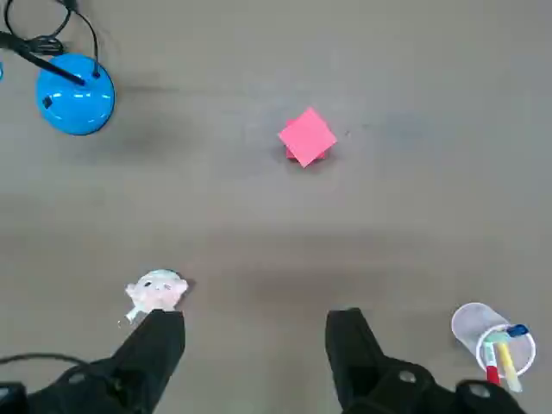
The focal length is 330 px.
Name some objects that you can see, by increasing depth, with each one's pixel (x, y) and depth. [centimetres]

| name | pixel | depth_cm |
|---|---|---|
| pink sticky note pad | [306, 138] | 46.9 |
| white plastic cup | [471, 323] | 57.4 |
| blue desk lamp | [75, 94] | 57.4 |
| white cartoon figure | [162, 289] | 58.7 |

